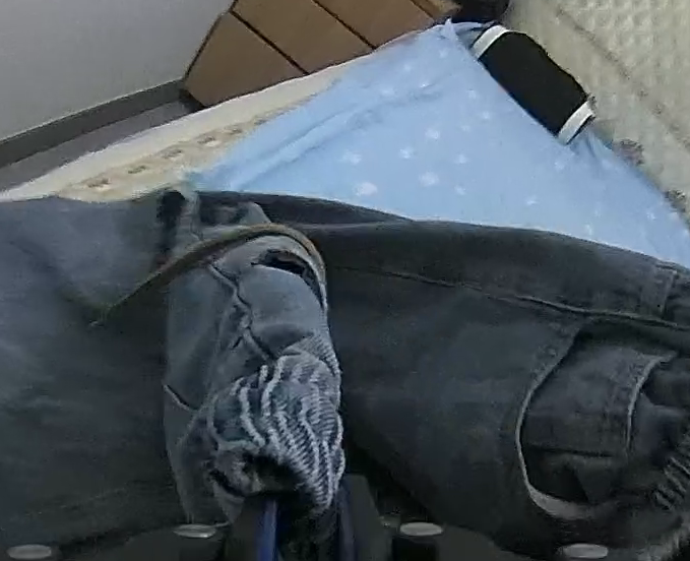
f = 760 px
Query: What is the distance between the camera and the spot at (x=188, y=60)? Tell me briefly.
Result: The spot at (x=188, y=60) lies at roughly 163.7 cm from the camera.
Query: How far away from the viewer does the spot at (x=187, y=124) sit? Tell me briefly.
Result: From where the picture was taken, the spot at (x=187, y=124) is about 77.8 cm away.
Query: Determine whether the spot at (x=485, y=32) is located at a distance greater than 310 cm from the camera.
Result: nope
